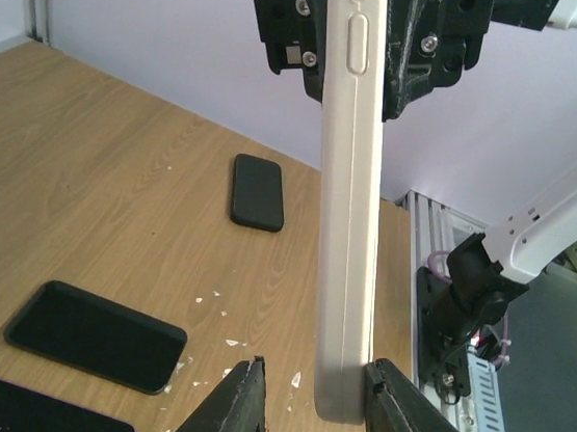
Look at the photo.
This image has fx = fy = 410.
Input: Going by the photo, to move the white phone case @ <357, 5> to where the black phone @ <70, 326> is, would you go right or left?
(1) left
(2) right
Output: 1
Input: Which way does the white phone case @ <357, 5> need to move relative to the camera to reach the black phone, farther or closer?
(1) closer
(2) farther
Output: 2
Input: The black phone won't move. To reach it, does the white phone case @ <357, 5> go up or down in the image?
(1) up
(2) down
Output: 2
